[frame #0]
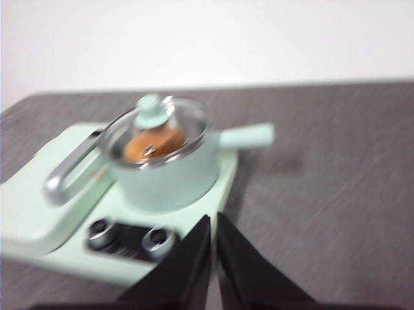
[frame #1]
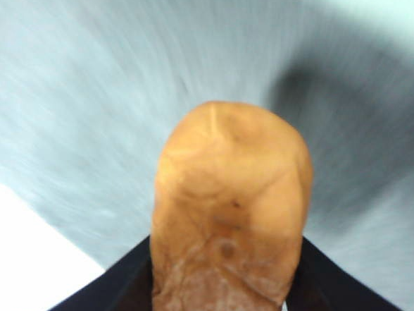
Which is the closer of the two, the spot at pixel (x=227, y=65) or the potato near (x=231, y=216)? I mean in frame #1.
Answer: potato near (x=231, y=216)
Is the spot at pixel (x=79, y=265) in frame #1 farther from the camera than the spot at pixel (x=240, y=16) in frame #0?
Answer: No
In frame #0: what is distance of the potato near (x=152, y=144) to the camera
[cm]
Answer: 38.7
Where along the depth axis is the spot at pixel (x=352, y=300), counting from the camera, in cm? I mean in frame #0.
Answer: 32.5
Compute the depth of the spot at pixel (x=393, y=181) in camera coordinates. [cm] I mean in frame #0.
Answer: 44.8
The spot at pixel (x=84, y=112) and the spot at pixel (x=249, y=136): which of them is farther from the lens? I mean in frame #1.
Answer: spot at pixel (x=84, y=112)
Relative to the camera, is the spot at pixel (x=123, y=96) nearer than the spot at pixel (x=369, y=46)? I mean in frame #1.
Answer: No
